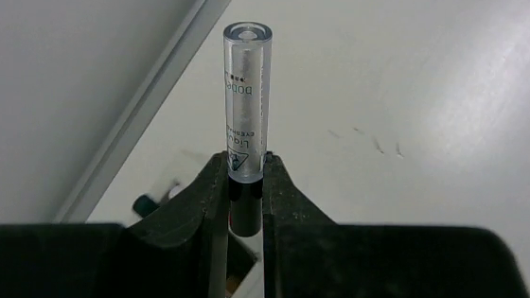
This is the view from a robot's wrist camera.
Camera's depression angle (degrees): 69
